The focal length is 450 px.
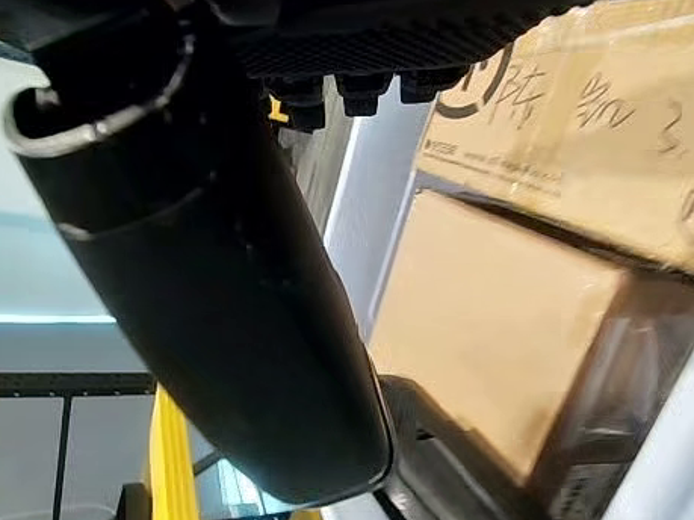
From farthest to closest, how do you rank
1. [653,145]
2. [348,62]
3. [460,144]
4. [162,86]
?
[460,144], [653,145], [348,62], [162,86]

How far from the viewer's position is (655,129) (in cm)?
26.3

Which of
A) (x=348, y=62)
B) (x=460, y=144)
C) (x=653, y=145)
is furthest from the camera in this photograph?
(x=460, y=144)

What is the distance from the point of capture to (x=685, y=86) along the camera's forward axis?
251mm

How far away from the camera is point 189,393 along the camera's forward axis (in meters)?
0.066

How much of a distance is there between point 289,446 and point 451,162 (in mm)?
362

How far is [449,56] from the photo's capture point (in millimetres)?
65

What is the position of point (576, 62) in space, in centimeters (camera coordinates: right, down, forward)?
(15.2, -13.2, 30.7)

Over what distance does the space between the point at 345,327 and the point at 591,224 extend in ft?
0.886

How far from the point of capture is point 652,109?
0.872 feet

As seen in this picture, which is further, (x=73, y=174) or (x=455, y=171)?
(x=455, y=171)

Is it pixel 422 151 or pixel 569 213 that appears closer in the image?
pixel 569 213

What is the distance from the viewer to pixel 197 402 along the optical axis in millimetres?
68

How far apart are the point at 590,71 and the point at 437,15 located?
302 mm

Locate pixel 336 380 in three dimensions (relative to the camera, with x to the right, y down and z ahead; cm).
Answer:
(-0.2, 1.8, 7.0)

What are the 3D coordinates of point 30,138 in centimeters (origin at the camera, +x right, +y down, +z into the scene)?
(-3.2, -1.2, 4.4)

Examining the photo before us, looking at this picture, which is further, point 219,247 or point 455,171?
point 455,171

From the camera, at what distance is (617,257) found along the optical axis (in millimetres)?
287

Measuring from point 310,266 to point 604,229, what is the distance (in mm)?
274

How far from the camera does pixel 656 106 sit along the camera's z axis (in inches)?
10.37

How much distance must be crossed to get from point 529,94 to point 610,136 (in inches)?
2.93

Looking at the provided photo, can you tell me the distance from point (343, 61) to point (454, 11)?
1.8 centimetres

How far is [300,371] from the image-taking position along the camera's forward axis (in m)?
0.066
